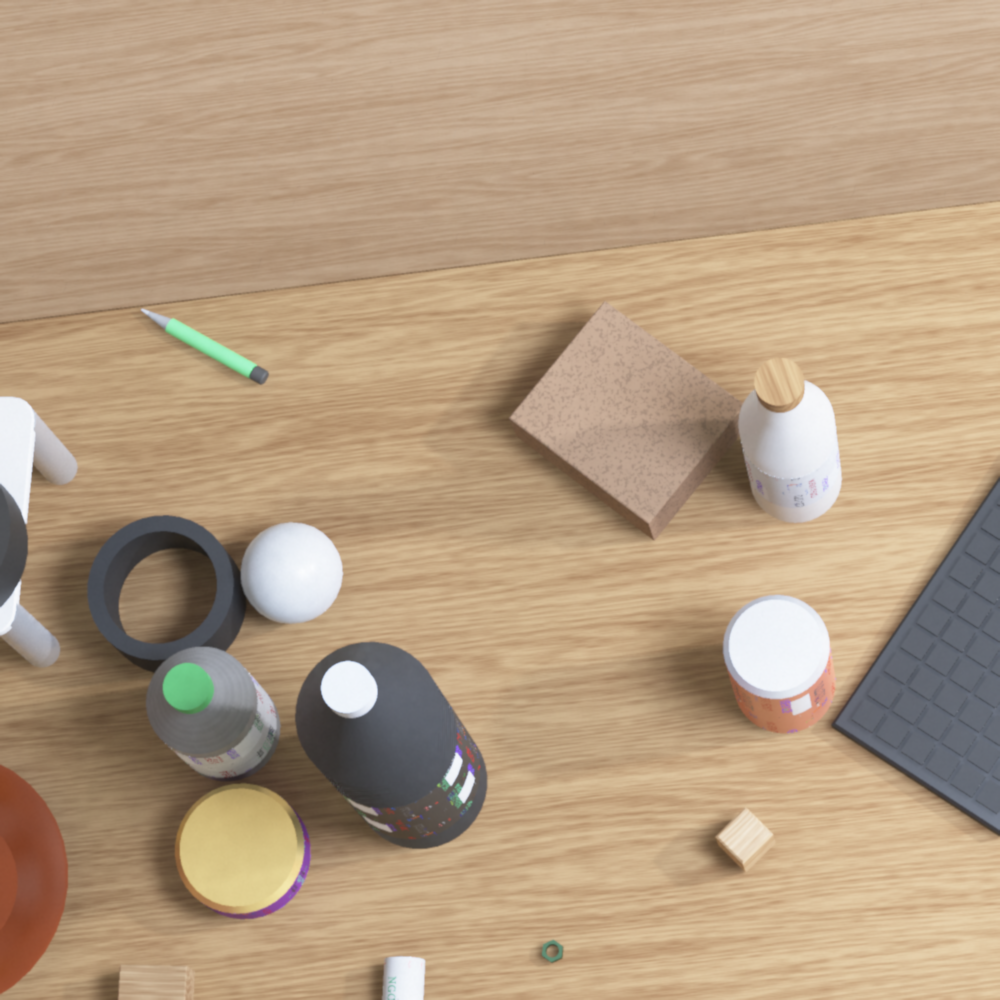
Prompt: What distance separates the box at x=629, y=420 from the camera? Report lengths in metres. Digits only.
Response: 2.52

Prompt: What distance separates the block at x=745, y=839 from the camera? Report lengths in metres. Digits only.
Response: 2.45

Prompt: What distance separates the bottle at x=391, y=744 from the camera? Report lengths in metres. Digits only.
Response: 2.26

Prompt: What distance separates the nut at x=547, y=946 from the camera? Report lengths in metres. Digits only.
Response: 2.48

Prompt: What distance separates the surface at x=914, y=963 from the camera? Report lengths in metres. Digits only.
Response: 2.45

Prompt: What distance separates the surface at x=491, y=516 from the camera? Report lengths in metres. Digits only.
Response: 2.56

